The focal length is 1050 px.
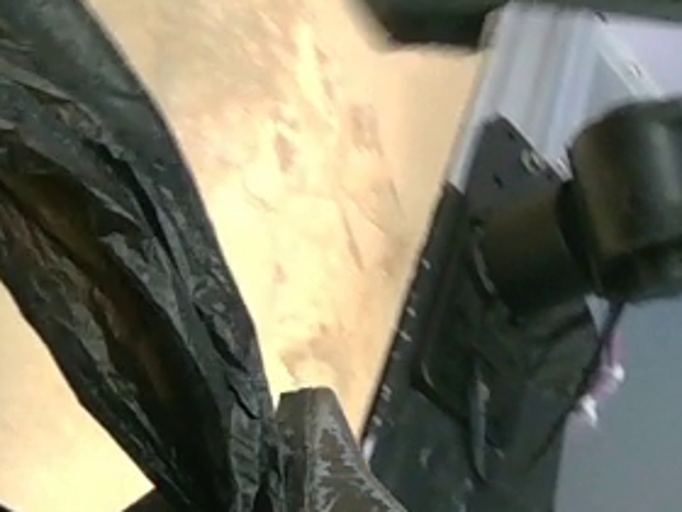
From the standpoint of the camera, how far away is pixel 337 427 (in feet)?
0.427

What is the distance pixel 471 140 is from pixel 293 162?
14.7 cm

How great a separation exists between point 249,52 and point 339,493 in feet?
1.374

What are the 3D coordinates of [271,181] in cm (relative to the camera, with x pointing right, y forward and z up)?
(-3.2, 48.6, 3.5)

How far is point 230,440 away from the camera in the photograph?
10.1 cm

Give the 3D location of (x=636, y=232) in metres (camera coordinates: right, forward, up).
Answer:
(0.133, 0.469, 0.011)

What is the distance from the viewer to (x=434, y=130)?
593mm

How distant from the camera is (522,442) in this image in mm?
543

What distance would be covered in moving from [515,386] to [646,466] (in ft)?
0.428

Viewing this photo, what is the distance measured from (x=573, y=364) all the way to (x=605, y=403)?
0.040 metres

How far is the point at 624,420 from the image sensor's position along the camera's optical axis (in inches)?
24.57

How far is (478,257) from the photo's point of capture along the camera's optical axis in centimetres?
55.7

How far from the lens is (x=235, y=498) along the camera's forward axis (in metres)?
0.101

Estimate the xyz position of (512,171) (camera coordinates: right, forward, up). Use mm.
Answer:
(101, 618, 50)

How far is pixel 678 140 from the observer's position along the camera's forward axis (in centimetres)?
47.2

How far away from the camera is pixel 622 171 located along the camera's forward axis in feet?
1.564

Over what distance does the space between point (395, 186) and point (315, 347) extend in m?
0.118

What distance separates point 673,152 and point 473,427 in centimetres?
16.3
